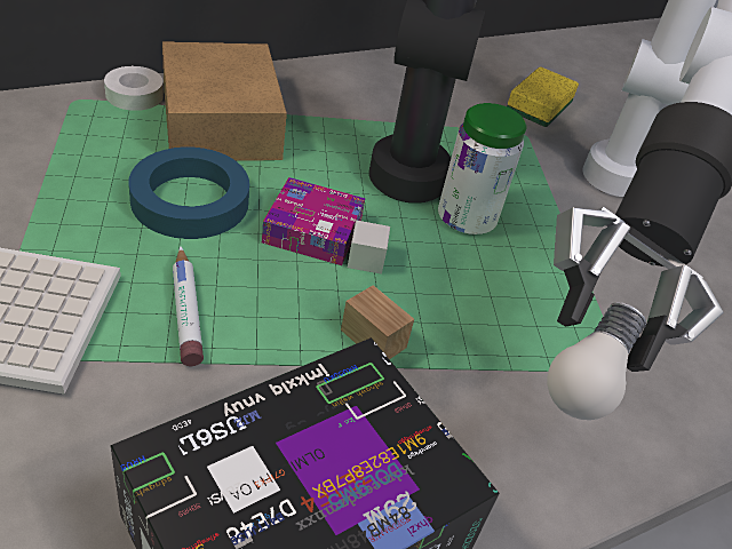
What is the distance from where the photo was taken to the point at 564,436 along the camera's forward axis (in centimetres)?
62.2

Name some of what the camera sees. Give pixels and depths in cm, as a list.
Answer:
- cube (368, 247): 70.5 cm
- marker (187, 311): 63.5 cm
- jar (482, 168): 72.5 cm
- bulb (596, 365): 46.4 cm

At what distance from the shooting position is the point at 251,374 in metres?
0.621

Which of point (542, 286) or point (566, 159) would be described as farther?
point (566, 159)

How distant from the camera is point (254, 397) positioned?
502 mm

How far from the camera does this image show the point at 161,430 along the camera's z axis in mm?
474

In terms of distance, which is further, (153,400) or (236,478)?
(153,400)

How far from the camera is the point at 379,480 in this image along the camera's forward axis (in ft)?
1.544

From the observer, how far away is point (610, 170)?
33.67 inches

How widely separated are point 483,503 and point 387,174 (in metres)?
0.405

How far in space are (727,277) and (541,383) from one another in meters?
0.280

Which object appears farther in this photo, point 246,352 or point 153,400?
point 246,352

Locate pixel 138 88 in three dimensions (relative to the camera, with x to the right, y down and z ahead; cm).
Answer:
(-25.1, -20.6, 85.9)

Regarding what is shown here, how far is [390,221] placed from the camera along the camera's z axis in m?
0.785

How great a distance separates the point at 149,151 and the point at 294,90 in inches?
8.39

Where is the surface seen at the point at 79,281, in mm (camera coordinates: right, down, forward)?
(-237, 6, 642)

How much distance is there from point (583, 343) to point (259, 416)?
209mm

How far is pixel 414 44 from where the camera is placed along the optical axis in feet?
2.300
